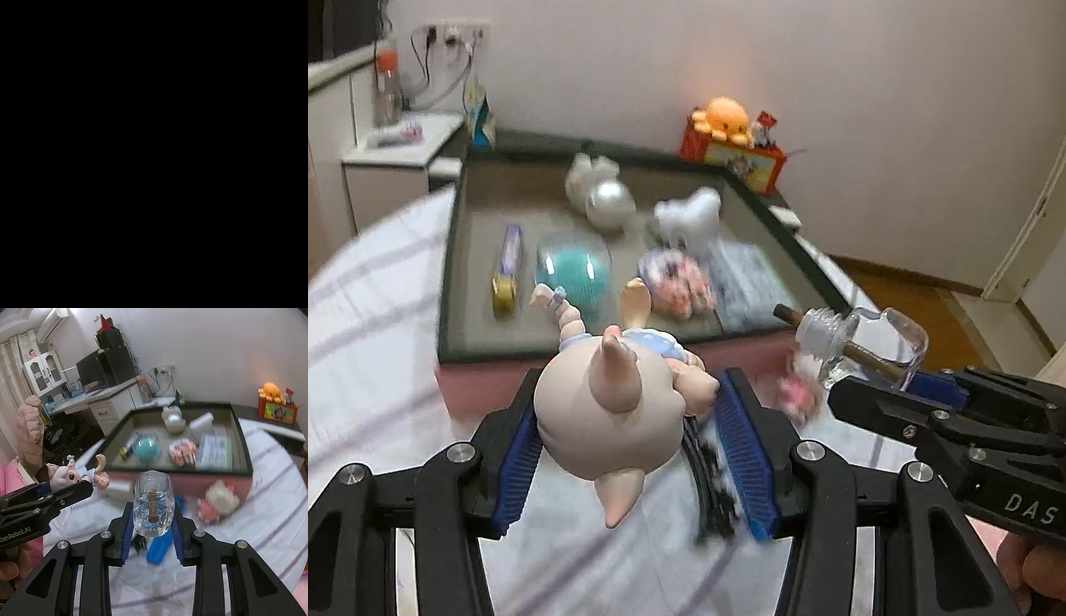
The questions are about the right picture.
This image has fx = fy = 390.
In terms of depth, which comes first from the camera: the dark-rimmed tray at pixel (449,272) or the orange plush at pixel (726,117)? The dark-rimmed tray.
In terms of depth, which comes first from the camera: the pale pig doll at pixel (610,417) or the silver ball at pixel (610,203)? The pale pig doll.
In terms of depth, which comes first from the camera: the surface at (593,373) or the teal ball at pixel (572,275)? The surface at (593,373).
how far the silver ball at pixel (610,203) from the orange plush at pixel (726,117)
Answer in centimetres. ~94.5 centimetres.
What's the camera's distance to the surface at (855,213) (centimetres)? ~173.2 centimetres.
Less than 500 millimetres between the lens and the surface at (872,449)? Yes.
